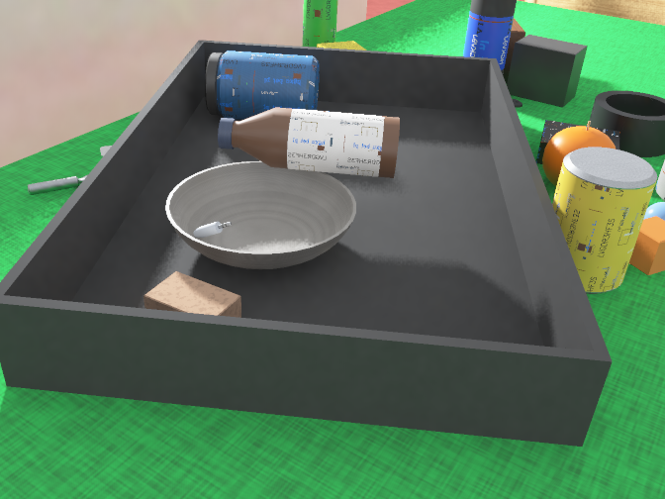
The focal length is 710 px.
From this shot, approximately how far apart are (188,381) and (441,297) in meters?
0.237

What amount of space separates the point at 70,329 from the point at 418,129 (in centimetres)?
57.5

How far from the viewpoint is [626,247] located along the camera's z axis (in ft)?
1.987

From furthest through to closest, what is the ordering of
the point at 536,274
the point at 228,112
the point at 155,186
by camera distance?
1. the point at 228,112
2. the point at 155,186
3. the point at 536,274

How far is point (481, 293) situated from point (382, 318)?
97 millimetres

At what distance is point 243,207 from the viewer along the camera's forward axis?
2.312 ft

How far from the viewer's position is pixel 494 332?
57.3 centimetres

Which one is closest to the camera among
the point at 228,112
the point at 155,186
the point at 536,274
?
the point at 536,274

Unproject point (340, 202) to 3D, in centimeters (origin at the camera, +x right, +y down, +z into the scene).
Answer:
(0.8, -4.5, 67.7)

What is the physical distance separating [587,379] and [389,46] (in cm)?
89.4

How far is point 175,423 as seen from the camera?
1.558 feet

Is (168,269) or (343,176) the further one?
(343,176)

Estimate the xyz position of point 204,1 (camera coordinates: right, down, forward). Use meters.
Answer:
(-0.230, -0.445, 1.263)

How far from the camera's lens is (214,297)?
553 millimetres

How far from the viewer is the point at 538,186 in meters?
0.635

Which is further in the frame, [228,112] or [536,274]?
[228,112]

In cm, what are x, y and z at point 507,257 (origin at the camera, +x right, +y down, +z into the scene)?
(16.3, 0.8, 66.7)

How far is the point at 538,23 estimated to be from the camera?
4.585 ft

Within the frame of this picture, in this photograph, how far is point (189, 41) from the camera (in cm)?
126.4

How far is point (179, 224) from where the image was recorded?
2.094ft

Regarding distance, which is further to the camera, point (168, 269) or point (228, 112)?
point (228, 112)

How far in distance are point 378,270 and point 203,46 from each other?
0.481 m

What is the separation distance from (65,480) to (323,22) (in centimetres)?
83.6
